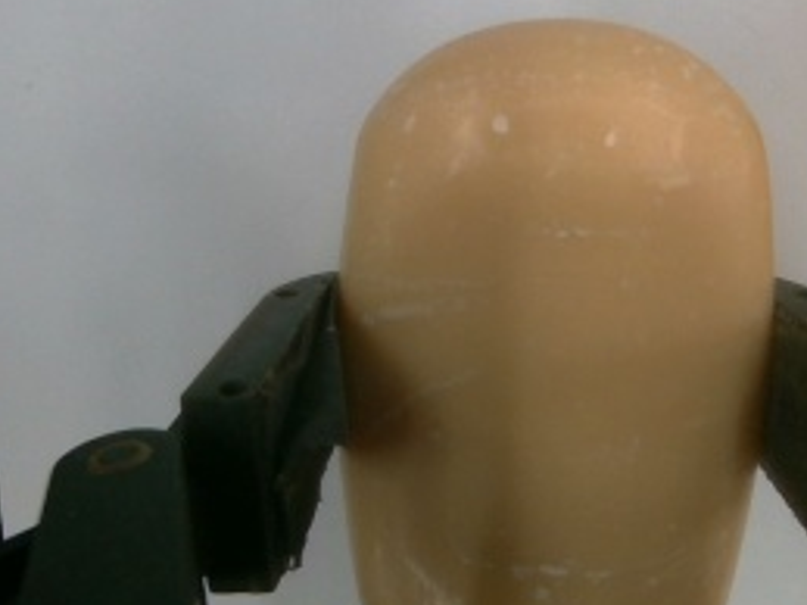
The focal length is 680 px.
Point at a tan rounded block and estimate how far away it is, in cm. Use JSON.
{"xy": [556, 266], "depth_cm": 7.1}
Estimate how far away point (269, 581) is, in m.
0.067
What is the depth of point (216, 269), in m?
0.154
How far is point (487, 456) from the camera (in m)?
0.077
